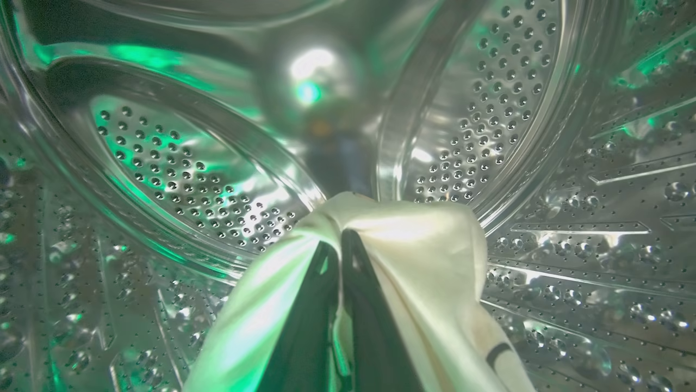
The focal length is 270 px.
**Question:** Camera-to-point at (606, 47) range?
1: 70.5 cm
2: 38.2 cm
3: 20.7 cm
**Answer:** 3

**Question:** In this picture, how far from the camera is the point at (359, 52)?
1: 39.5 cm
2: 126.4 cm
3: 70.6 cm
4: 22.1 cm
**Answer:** 4

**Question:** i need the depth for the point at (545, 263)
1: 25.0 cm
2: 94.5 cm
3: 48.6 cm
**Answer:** 1

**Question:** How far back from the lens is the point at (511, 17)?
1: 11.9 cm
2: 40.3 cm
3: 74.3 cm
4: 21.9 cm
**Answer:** 4

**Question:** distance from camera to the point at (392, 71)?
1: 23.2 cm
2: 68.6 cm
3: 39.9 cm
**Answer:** 1

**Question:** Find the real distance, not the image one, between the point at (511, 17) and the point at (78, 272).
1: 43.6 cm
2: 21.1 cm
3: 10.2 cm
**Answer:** 1

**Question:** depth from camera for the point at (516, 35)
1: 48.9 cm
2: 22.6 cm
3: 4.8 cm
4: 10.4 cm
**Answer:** 2

